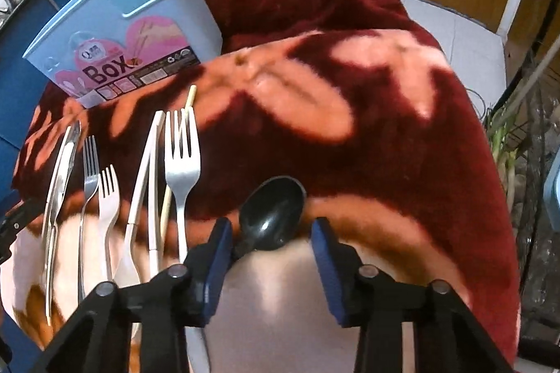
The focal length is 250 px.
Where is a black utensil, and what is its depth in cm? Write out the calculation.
Position in the image: (269, 215)
Edges: (261, 250), (280, 176)
Apparent span = sqrt((280 - 261)^2 + (250 - 176)^2) = 76 px
Actual span: about 3.8 cm
Distance from the camera = focal length * actual span / apparent span = 250 * 3.8 / 76 = 12.5 cm
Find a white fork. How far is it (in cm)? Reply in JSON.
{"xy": [182, 165], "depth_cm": 15.5}
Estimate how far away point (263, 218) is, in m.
0.12
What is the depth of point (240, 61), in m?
0.18
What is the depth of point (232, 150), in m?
0.15
